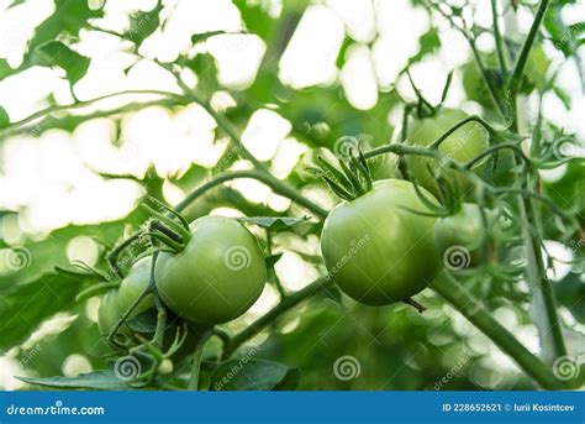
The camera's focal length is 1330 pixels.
The large green unripe tomato at (x=380, y=244) is roughly 64 mm across.
From the image, the width of the tomato calyx at (x=346, y=174) is estimated at 33 mm.
The distance from the camera to the large green unripe tomato at (x=380, y=244) is 669 mm.
The tomato calyx at (x=346, y=174) and the large green unripe tomato at (x=380, y=244) sit about 40 mm from each other.
